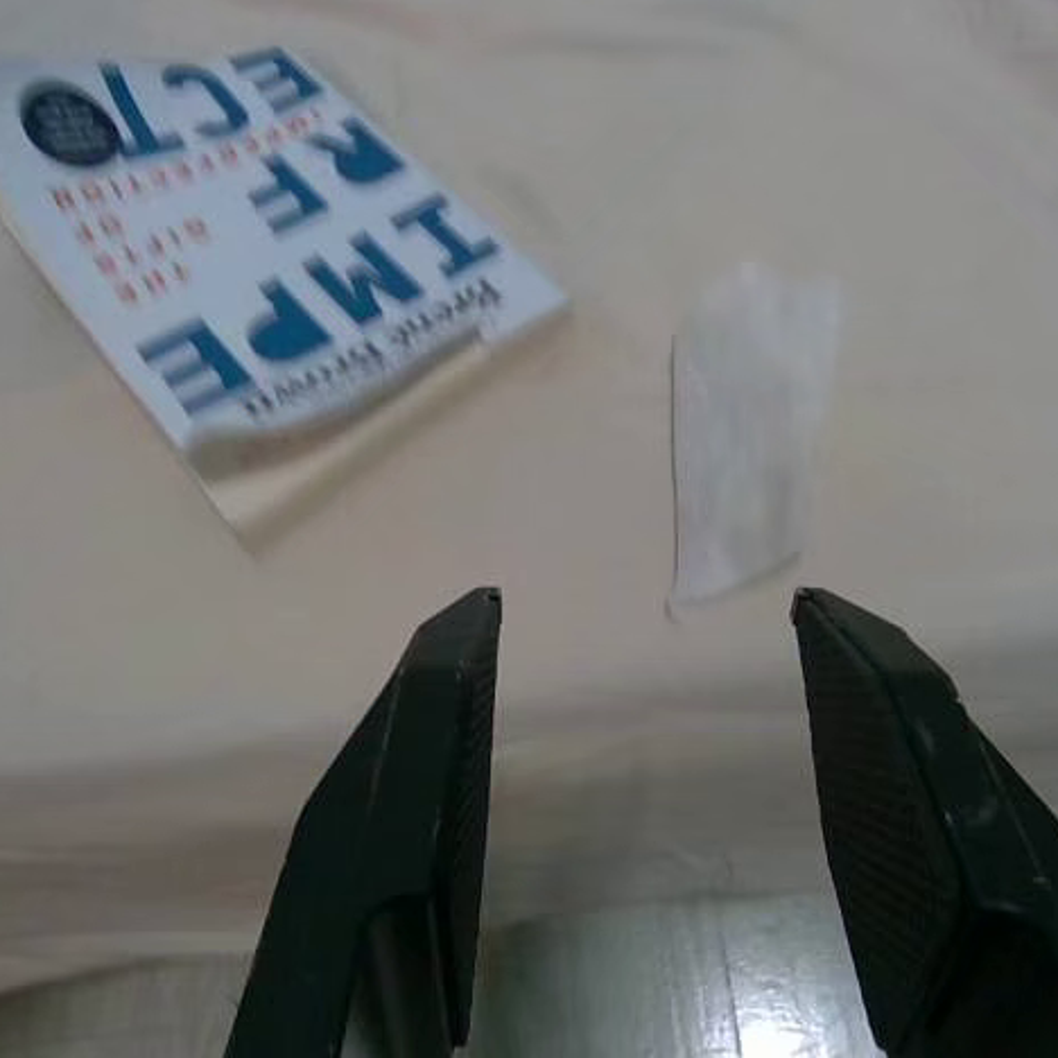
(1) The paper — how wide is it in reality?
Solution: 1.8in
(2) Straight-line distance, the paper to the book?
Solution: 7.2in
